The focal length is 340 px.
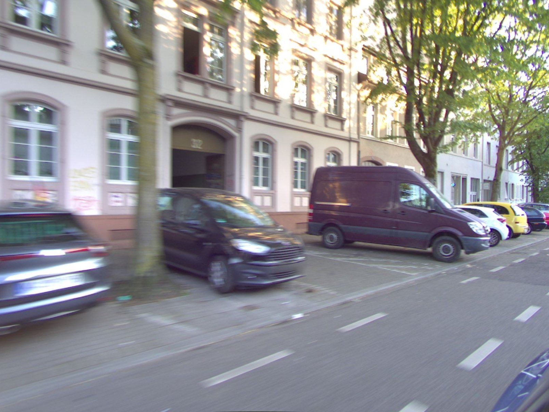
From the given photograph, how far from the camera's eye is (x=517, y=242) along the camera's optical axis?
13.7 meters

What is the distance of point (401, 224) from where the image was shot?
996cm

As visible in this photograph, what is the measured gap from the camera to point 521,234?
16.5m

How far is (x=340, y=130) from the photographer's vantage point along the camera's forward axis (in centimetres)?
1651

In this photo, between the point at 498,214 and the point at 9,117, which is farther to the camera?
the point at 498,214

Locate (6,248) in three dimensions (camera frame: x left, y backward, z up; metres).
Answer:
(2.42, -2.96, -0.36)

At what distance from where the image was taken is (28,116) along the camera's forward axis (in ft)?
28.3

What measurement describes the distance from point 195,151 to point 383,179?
8006 millimetres

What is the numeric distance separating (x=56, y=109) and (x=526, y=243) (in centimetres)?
1662

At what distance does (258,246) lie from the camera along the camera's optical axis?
5542mm

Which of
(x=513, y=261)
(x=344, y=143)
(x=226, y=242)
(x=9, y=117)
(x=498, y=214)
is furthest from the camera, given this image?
(x=344, y=143)

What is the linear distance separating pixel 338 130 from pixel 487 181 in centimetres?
2046

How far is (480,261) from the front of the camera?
31.4 ft

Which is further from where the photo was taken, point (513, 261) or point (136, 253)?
point (513, 261)

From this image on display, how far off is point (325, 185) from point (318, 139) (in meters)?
4.82

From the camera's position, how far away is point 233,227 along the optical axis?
18.4ft

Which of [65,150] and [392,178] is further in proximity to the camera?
[392,178]

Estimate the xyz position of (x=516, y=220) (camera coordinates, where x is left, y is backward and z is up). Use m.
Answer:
(-10.51, -15.36, -0.59)

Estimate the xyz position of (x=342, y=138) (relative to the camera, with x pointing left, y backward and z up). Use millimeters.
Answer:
(-3295, -16634, 3149)

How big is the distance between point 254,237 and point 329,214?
19.8 ft

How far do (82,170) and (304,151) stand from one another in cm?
940

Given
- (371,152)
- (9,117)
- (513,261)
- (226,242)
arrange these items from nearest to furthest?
(226,242)
(9,117)
(513,261)
(371,152)

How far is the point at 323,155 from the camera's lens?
15.7 meters
